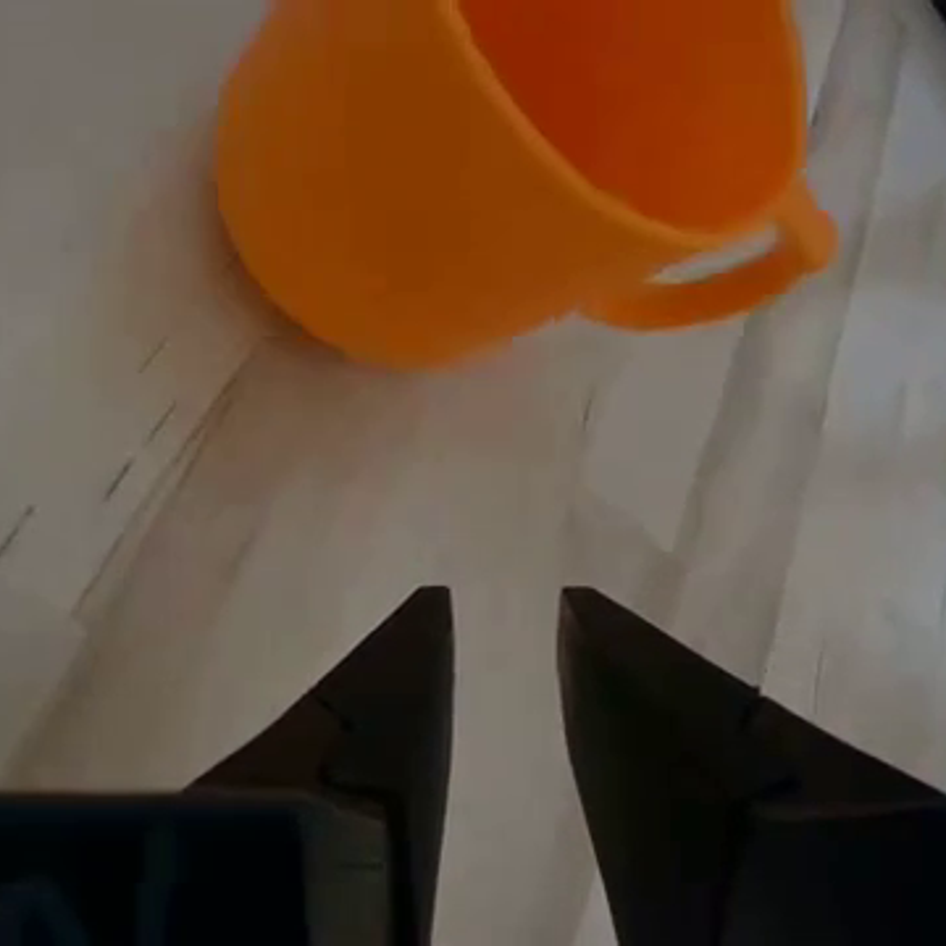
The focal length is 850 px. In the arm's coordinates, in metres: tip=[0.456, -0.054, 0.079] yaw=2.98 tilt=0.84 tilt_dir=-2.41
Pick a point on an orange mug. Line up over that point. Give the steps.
Orange mug: at (495, 153)
Going straight down, the gripper lands at: (254, 664)
Offset right in the image ≈ -0.005 m, after correcting for the viewing angle (in raw pixels, the point is right of the landing spot)
Offset up in the image ≈ 0.066 m
Image right, in the arm's axes = (cos(yaw), sin(yaw)) = (cos(2.98), sin(2.98)) = (-0.987, 0.161)
Image up, in the arm's axes = (-sin(yaw), cos(yaw)) = (-0.161, -0.987)
Move = offset right × image right + offset up × image up = -0.005 × (-0.987, 0.161) + 0.066 × (-0.161, -0.987) = (-0.006, -0.066) m
Goal = tip + move = (0.456, -0.054) + (-0.006, -0.066) = (0.450, -0.120) m
Distance to move = √((-0.006)² + (-0.066)²) = 0.066 m
Lined up already (within 0.02 m)? 0.066 ≥ 0.02, so no
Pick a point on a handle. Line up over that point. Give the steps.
Handle: at (666, 306)
Going straight down, the gripper lands at: (254, 664)
Offset right in the image ≈ 0.068 m
Offset up in the image ≈ 0.076 m
Image right, in the arm's axes = (cos(yaw), sin(yaw)) = (cos(2.98), sin(2.98)) = (-0.987, 0.161)
Image up, in the arm's axes = (-sin(yaw), cos(yaw)) = (-0.161, -0.987)
Move = offset right × image right + offset up × image up = 0.068 × (-0.987, 0.161) + 0.076 × (-0.161, -0.987) = (-0.079, -0.064) m
Goal = tip + move = (0.456, -0.054) + (-0.079, -0.064) = (0.377, -0.118) m
Distance to move = √((-0.079)² + (-0.064)²) = 0.102 m
Lined up already (within 0.02 m)? 0.102 ≥ 0.02, so no
